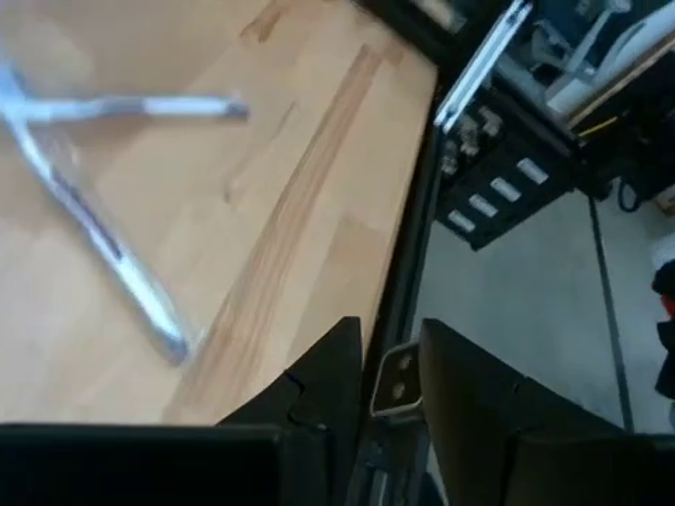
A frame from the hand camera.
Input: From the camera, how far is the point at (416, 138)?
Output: 18.2 in.
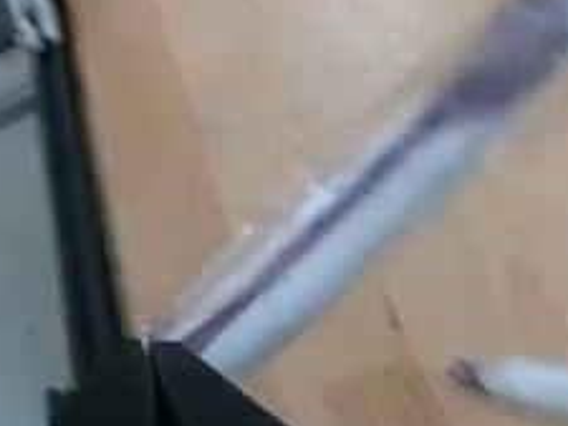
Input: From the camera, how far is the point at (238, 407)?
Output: 3.3 in.
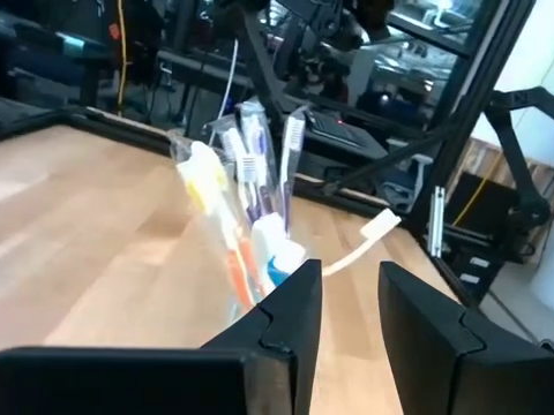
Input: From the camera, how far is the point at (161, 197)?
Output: 22.8 in.
